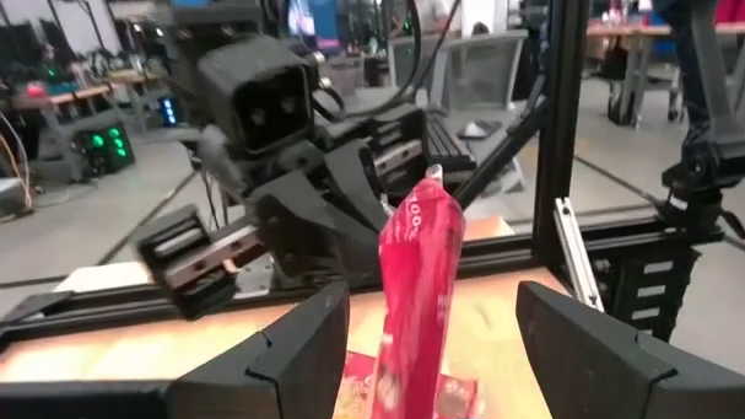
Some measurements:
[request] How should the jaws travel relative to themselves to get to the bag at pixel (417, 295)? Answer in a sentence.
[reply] Relative to the gripper's fingertips, the bag at pixel (417, 295) is positioned 3 mm to the left, 13 mm down and 23 mm forward.
